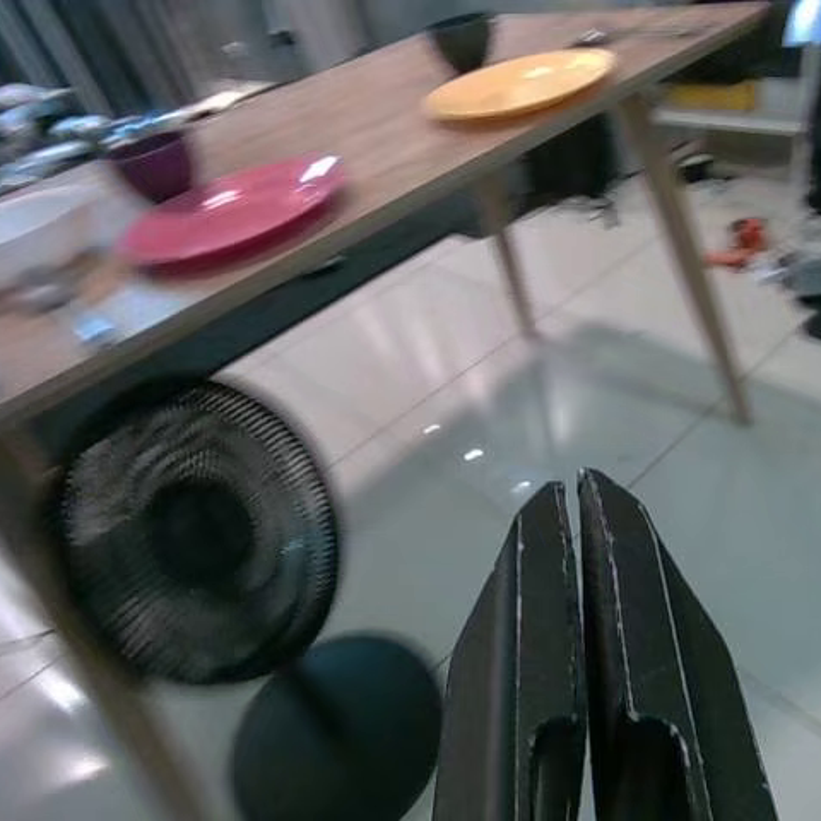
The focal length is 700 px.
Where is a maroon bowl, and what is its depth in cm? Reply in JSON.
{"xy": [153, 163], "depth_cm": 63.3}
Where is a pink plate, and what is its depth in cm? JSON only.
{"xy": [296, 192], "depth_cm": 60.0}
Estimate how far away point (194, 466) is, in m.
0.645
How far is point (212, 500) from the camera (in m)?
0.647
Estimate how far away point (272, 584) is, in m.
0.663
